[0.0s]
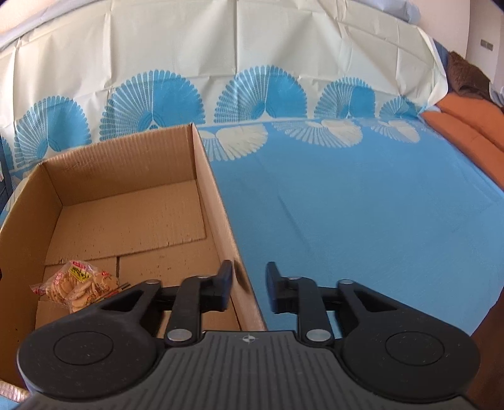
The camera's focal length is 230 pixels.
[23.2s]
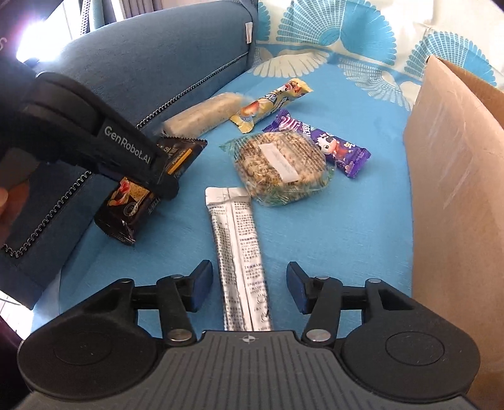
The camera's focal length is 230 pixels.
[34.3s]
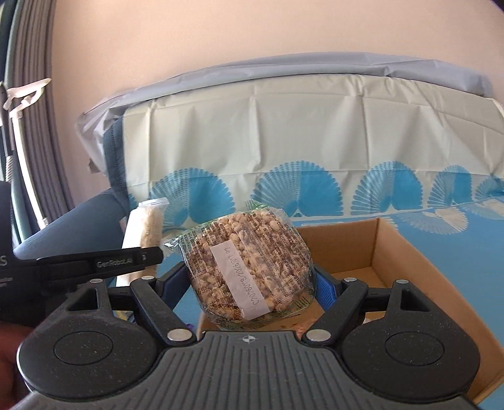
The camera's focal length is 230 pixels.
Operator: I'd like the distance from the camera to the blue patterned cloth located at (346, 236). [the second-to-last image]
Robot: 186 mm
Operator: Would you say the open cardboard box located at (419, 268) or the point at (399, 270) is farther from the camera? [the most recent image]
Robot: the point at (399, 270)
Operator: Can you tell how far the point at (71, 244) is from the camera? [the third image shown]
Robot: 395 mm
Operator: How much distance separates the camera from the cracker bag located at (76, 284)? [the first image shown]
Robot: 198 mm
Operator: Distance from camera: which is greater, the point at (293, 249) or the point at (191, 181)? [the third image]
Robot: the point at (191, 181)
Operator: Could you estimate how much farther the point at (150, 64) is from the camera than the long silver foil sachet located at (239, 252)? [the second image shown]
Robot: 53 mm
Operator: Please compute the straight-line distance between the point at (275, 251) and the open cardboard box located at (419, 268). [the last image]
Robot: 258 mm
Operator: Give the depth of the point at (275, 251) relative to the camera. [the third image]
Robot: 123 mm
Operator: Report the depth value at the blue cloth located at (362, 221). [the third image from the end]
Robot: 360 mm
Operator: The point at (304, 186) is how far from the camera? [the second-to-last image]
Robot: 194 mm
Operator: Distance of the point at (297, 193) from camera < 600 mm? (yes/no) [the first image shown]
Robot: yes
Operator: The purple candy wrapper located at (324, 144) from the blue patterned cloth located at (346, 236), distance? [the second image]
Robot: 104 mm
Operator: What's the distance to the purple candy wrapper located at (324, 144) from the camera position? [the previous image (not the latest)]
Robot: 234 mm
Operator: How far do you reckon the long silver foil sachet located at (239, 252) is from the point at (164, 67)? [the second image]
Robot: 250 mm
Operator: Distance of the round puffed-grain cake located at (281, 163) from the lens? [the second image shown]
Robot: 201 mm
